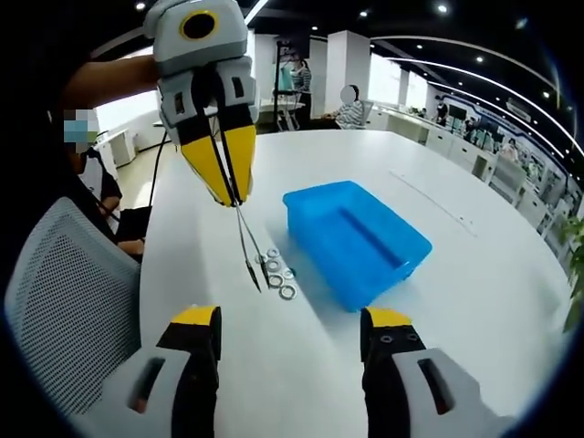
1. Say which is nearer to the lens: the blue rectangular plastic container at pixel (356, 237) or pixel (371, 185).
the blue rectangular plastic container at pixel (356, 237)
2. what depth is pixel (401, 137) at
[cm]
92 cm
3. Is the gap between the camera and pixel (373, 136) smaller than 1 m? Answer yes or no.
yes
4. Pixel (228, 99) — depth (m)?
0.11 m
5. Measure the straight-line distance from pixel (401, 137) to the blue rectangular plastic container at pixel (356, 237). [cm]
100 cm
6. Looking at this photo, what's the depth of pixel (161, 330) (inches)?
6 in
